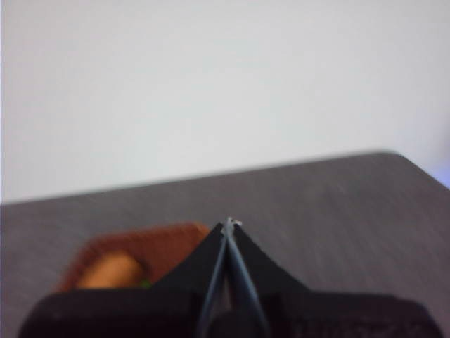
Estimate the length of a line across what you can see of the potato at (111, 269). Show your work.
Physical size: about 7.9 cm
Edge pixels: (85, 271), (143, 267)
Apparent size = sqrt((143 - 85)^2 + (271 - 267)^2) = 58 px
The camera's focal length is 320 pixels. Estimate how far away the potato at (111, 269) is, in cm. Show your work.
Depth = focal length * physical size / apparent size = 320 * 7.9 / 58 = 43.6 cm
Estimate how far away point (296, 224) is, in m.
0.557
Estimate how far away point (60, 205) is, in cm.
72.7
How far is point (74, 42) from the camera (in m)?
0.608
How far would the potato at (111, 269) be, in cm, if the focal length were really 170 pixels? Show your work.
Depth = focal length * physical size / apparent size = 170 * 7.9 / 58 = 23.2 cm
